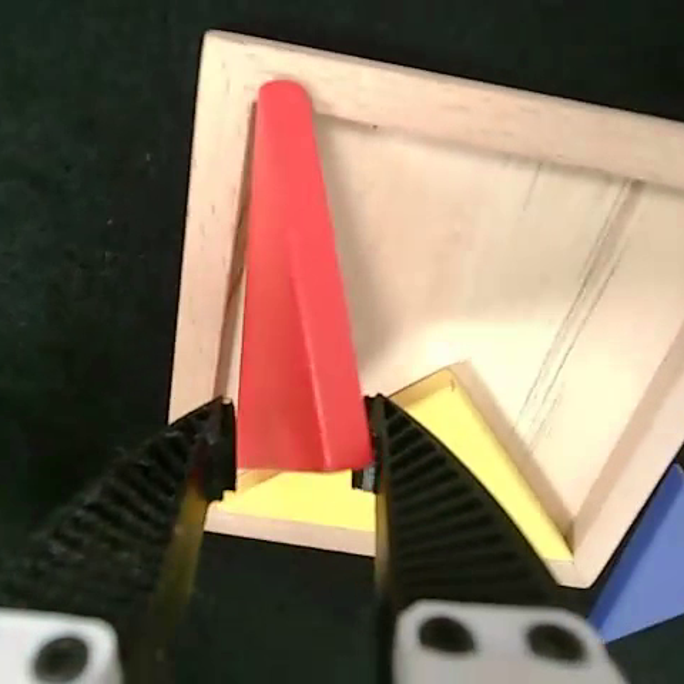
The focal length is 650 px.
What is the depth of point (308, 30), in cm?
12.2
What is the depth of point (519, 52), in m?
0.123
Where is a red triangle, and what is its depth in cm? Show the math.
Location: (287, 285)
Opposite edges: (303, 89), (303, 472)
Apparent size = 472 - 89 = 383 px
Real size ≈ 7.2 cm
Depth = focal length × real size / apparent size = 650 × 7.2 / 383 = 12.2 cm
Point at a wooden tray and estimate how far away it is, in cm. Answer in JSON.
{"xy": [460, 117], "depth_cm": 12.6}
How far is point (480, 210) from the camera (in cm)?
13.7
